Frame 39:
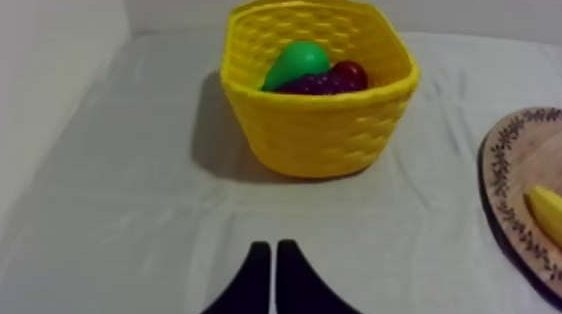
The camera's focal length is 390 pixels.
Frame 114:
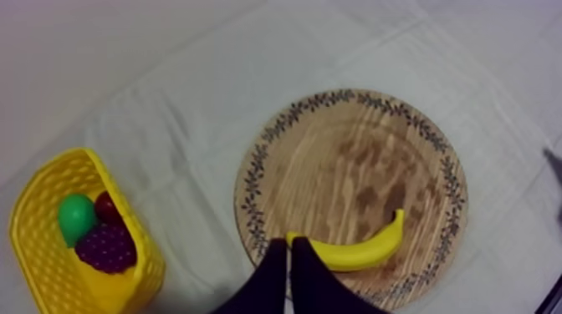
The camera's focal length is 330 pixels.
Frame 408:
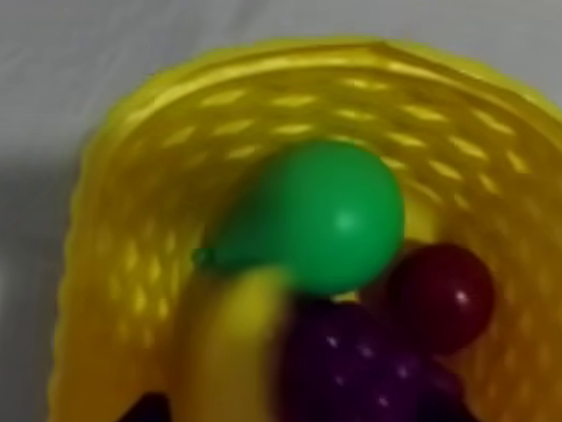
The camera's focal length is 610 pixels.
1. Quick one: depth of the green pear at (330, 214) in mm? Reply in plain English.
The green pear at (330, 214) has a depth from the camera of 257 mm.
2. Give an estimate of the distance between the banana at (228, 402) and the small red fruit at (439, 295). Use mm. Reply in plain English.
Between the banana at (228, 402) and the small red fruit at (439, 295), the distance is 105 mm.
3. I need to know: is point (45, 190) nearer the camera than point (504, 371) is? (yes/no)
No
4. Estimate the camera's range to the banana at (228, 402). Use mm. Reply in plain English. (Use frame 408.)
The distance between the lens and the banana at (228, 402) is 247 mm.
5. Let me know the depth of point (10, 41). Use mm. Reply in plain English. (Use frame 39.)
The range from the camera to point (10, 41) is 380 mm.
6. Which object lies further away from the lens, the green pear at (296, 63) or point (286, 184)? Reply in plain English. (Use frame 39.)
Measured from the camera, the farther of the green pear at (296, 63) and point (286, 184) is the green pear at (296, 63).
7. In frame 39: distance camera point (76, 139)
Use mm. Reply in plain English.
Point (76, 139) sits 487 mm from the camera.
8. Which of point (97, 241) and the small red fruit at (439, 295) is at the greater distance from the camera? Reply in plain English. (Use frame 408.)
When point (97, 241) and the small red fruit at (439, 295) are compared by camera distance, the farther is the small red fruit at (439, 295).
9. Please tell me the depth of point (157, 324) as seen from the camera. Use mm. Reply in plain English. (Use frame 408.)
From where the picture was taken, point (157, 324) is about 266 mm away.
